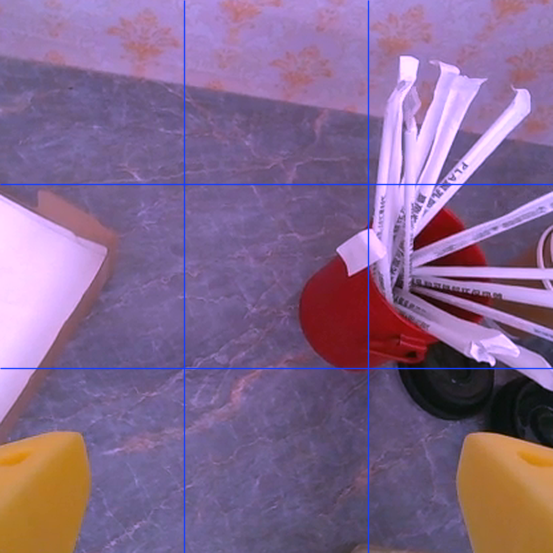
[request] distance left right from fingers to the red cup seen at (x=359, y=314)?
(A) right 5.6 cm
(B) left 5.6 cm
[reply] (A)
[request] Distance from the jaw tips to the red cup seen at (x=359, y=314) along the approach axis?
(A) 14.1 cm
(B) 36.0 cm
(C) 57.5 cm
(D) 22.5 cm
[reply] (D)
